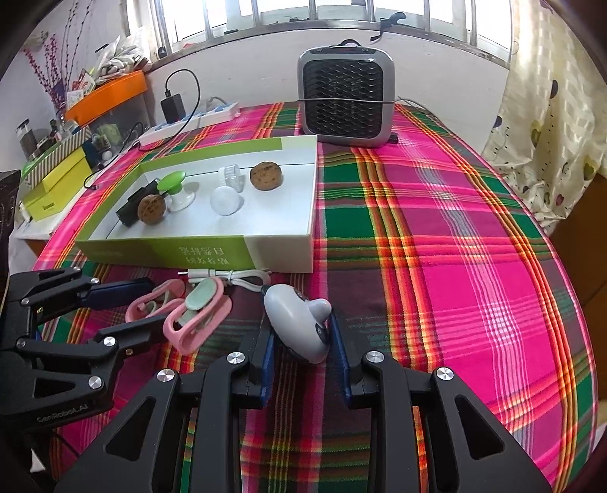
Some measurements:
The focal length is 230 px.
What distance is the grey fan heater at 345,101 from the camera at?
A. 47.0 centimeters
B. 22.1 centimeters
B

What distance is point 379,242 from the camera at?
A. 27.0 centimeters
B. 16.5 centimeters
B

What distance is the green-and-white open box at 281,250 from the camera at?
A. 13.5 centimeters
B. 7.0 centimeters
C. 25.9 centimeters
A

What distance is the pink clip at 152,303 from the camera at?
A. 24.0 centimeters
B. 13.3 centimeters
B

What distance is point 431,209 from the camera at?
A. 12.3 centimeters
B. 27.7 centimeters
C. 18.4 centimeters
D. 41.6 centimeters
C

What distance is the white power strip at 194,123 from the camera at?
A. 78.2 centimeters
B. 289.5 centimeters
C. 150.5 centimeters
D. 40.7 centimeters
D

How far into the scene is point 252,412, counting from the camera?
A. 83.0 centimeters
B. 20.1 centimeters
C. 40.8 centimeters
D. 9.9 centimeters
D

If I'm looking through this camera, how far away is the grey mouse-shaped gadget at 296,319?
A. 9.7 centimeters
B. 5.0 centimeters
A

